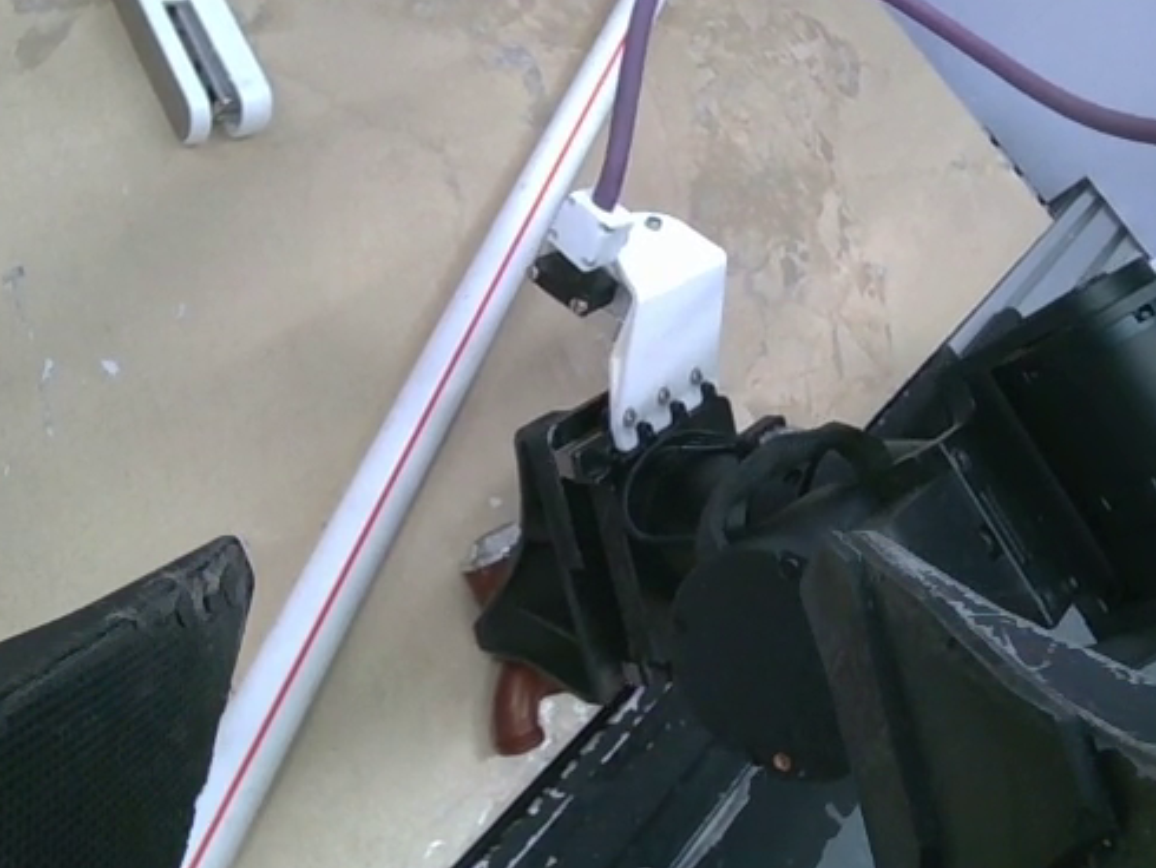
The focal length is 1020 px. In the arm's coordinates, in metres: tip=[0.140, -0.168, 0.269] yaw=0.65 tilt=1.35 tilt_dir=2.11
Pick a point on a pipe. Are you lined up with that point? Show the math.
Pipe: at (298, 649)
Where the gripper would land if lowered vertically: (230, 770)
Offset right in the image ≈ 0.012 m
Offset up in the image ≈ 0.039 m
Image right, in the arm's axes = (cos(yaw), sin(yaw)) = (cos(0.65), sin(0.65)) = (0.796, 0.605)
Image up, in the arm's axes = (-sin(yaw), cos(yaw)) = (-0.605, 0.796)
Move = offset right * image right + offset up * image up = 0.012 * (0.796, 0.605) + 0.039 * (-0.605, 0.796) = (-0.014, 0.038) m
New position = tip + move = (0.140, -0.168) + (-0.014, 0.038) = (0.126, -0.130) m
Distance to move = sqrt((-0.014)^2 + 0.038^2) = 0.040 m
Lined up (within 0.02 m)? 0.040 >= 0.02, so no
